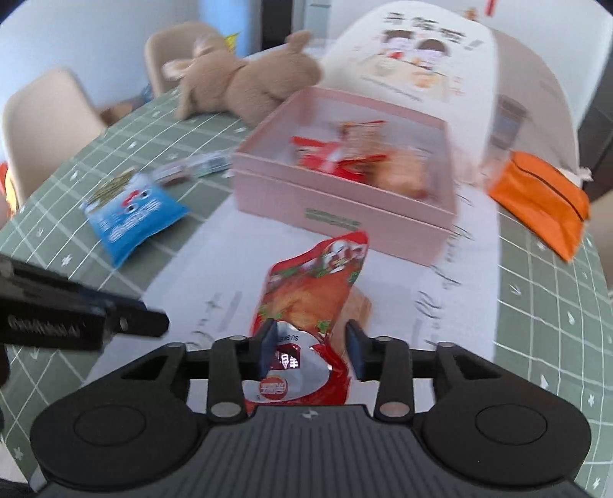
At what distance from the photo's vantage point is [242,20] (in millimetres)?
2162

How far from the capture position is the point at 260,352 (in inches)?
3.66

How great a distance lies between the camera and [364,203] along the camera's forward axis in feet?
0.773

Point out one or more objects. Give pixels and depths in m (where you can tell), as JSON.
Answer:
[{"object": "red snack packet", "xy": [310, 303]}, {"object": "box lid", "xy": [418, 58], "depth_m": 0.373}, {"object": "orange pouch", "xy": [540, 195], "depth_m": 0.284}, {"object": "brown plush toy", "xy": [245, 81], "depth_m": 0.351}, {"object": "pink box", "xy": [345, 215], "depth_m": 0.252}]

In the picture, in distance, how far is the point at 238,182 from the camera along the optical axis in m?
0.264

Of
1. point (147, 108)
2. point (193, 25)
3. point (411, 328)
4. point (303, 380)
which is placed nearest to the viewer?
point (303, 380)

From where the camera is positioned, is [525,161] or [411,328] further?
[525,161]

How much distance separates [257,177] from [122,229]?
5.93 inches

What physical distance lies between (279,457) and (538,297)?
0.343 m

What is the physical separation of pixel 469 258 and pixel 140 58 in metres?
2.348

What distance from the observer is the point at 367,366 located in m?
0.090

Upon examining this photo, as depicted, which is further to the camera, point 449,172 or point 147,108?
point 147,108

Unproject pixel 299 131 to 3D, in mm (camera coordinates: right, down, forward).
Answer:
(-17, -178, 379)

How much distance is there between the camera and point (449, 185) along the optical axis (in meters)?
0.249

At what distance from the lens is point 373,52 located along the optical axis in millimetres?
411

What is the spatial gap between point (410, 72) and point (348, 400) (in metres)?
0.476

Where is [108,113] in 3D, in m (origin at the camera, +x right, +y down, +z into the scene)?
(-1.373, -0.970, 1.397)

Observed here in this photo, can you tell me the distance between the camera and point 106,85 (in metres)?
1.331
